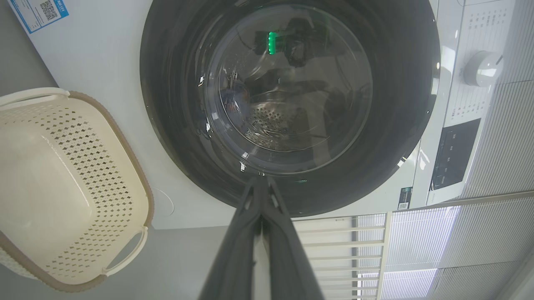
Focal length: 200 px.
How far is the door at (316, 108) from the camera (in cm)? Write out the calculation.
True size ≈ 45.7 cm
Opposite edges: (146, 108), (427, 108)
Apparent size = 427 - 146 = 281 px
Depth = focal length × true size / apparent size = 200 × 45.7 / 281 = 32.5 cm
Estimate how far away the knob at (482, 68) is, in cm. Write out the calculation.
True size ≈ 5.4 cm
Opposite edges: (480, 86), (485, 51)
Apparent size = √((485 - 480)² + (86 - 51)²) = 35 px
Depth = focal length × true size / apparent size = 200 × 5.4 / 35 = 30.9 cm
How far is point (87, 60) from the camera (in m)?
0.360
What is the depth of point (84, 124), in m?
0.368
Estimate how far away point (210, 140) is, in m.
0.395
